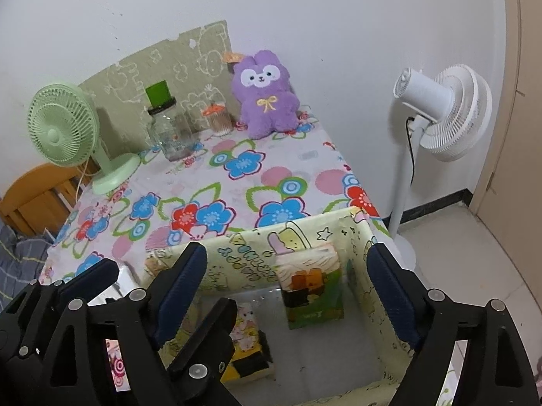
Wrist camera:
[request] Set the gripper width for the purple plush bunny: how wide is it?
(A) 209 mm
(B) 122 mm
[reply] (B)
[request] What's the depth of the white fan in this frame?
(A) 481 mm
(B) 241 mm
[reply] (A)
[request] How far from the camera would you say the purple plush bunny is?
(A) 247 mm
(B) 62 mm
(C) 493 mm
(D) 124 mm
[reply] (C)
